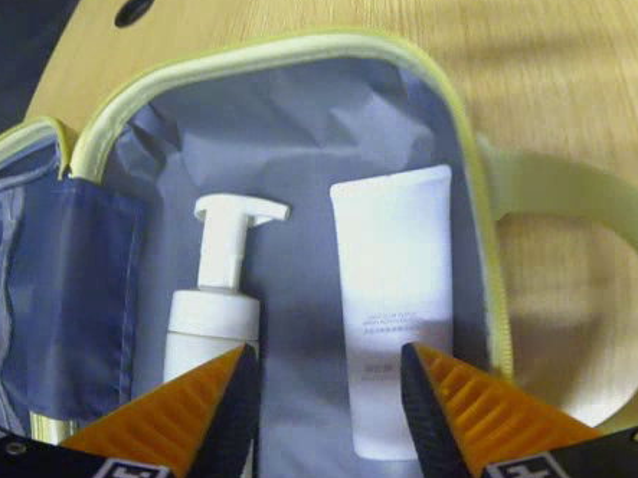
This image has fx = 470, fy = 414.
From the viewpoint of this photo, point [25, 271] is 27.6 centimeters away.
The image puts point [167, 461] at a depth of 8.9 centimeters.
Point [514, 62] is at a depth of 21.4 centimeters.
The straight-line distance between point [503, 464] and point [514, 62] is 21.8 centimeters.
Point [54, 82] has a depth from the camera of 39.7 centimeters.
Of point [503, 464] and point [219, 157], nearest the camera position is point [503, 464].
The range from the camera to point [144, 457] is 8.9 centimeters.
